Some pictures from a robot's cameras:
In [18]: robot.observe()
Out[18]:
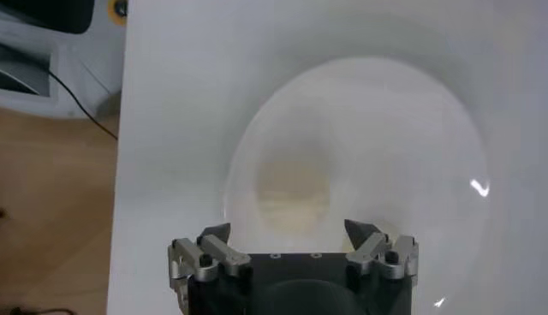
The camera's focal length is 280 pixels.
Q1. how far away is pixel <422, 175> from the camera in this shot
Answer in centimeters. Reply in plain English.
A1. Looks like 33.7 cm.

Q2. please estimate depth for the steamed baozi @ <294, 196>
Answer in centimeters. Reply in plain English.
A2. Looks like 31.3 cm.

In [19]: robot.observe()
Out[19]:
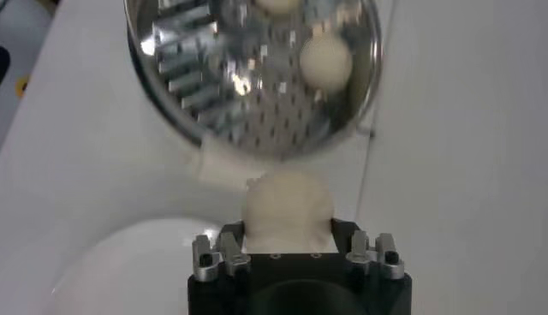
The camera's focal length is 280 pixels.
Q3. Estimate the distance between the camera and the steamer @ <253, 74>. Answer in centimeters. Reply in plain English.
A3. It's about 37.1 cm away.

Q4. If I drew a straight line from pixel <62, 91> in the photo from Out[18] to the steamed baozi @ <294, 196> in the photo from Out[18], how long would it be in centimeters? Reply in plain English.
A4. My estimate is 78.8 cm.

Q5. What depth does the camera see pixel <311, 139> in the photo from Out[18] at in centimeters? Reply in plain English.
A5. Around 31.2 cm.

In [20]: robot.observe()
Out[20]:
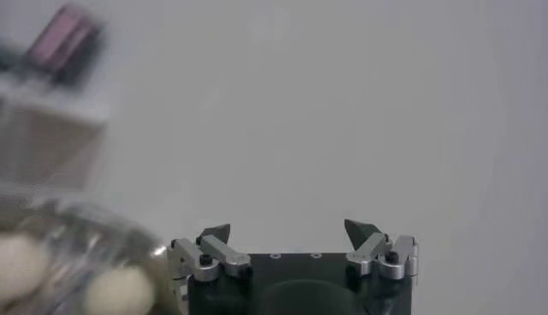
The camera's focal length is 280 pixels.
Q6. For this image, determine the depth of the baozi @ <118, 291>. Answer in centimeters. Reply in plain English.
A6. Estimated at 34.0 cm.

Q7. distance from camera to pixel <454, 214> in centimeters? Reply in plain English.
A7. It's roughly 41.4 cm from the lens.

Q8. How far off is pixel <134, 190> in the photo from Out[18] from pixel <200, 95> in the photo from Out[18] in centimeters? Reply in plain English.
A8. Straight line: 11.9 cm.

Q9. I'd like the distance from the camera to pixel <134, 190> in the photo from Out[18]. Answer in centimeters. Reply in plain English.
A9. Around 28.8 cm.

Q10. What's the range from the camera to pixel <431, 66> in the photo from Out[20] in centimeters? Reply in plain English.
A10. Roughly 47.5 cm.

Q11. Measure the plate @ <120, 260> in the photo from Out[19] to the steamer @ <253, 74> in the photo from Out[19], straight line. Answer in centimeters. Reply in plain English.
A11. It's about 33.0 cm.

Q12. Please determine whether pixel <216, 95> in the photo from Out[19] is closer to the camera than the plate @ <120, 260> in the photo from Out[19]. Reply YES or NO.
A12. YES.

